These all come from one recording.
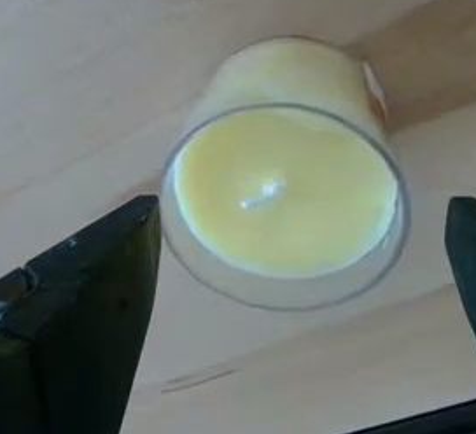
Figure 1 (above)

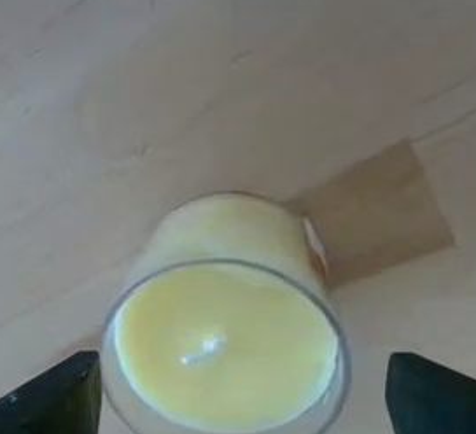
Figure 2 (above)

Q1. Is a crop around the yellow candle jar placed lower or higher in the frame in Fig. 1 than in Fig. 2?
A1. Higher.

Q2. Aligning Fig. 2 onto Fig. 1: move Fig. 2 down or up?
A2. Up.

